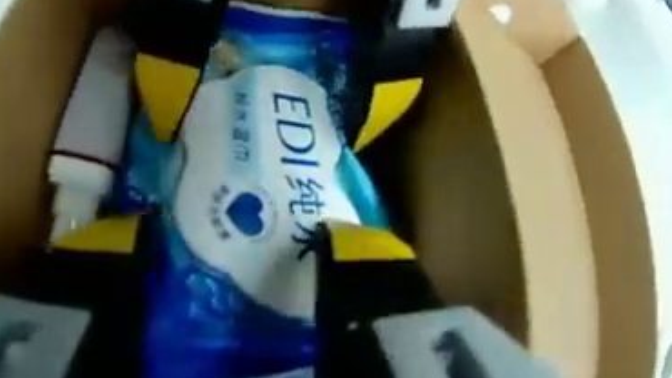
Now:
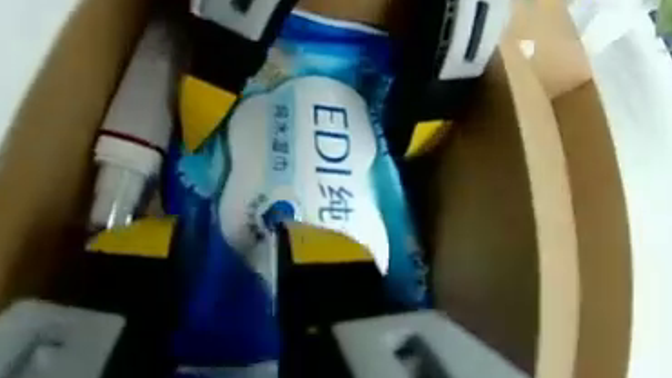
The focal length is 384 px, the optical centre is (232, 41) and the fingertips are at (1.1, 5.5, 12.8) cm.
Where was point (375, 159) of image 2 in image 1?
[340, 151]
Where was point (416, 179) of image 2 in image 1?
[384, 167]
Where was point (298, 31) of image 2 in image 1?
[247, 23]
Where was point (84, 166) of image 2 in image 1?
[39, 187]
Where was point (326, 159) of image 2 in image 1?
[291, 149]
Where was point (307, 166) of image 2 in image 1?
[272, 156]
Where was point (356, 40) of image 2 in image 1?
[308, 29]
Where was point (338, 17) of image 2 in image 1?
[285, 6]
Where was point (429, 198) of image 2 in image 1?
[406, 181]
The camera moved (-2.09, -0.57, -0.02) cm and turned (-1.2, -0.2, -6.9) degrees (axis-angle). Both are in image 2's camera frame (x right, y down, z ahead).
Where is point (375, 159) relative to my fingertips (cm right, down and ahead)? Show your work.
Same point in image 1: (340, 151)
Lens distortion: too large to triangulate
Estimated depth ≈ 15.7 cm
Right of the camera ≈ 6.4 cm
Down from the camera ≈ 5.2 cm
From the fingertips = (right, down, depth) − fingertips = (6.4, 5.2, 15.7) − (1.1, 5.5, 12.8) = (5.3, -0.3, 2.9) cm
Between the fingers? no
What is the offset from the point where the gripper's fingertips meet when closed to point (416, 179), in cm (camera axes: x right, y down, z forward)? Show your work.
Same point in image 1: (384, 167)
Lens distortion: too large to triangulate
Estimated depth ≈ 15.3 cm
Right of the camera ≈ 8.4 cm
Down from the camera ≈ 6.3 cm
From the fingertips = (right, down, depth) − fingertips = (8.4, 6.3, 15.3) − (1.1, 5.5, 12.8) = (7.3, 0.8, 2.5) cm
Between the fingers? no
